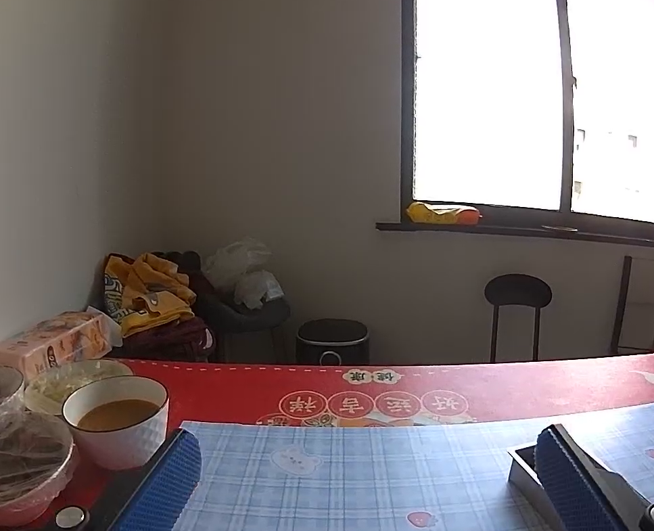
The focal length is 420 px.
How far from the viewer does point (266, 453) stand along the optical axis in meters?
0.485

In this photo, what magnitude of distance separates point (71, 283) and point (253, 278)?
542 mm

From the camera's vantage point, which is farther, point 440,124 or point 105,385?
point 440,124

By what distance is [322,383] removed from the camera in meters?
0.689

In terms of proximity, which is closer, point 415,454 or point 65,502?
point 65,502

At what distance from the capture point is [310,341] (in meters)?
1.275

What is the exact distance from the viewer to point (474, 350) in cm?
146.8

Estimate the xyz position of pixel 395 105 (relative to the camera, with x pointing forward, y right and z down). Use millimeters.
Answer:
(1363, 226, -559)

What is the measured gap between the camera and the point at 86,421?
471 mm

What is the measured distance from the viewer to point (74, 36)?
0.781m

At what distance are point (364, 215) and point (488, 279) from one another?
50.2 cm

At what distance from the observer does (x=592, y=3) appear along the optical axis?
134.4 cm

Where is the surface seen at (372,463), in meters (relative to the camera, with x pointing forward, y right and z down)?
(0.463, 0.053, 0.239)

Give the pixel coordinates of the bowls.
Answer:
(118, 428)

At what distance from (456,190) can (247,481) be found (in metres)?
1.360

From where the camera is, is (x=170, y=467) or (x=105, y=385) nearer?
(x=170, y=467)

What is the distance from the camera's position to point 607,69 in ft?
4.608

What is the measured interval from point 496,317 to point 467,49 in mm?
1055
